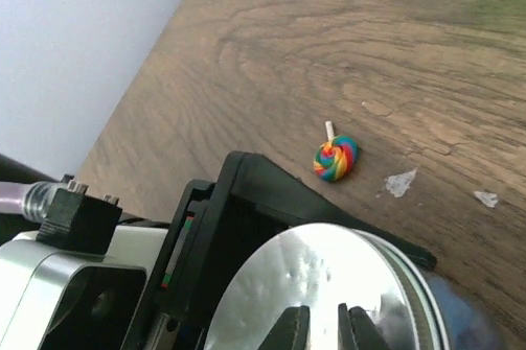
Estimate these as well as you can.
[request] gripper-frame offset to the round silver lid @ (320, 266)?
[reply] left: 0.0 inches, up: 0.0 inches, forward: 0.9 inches
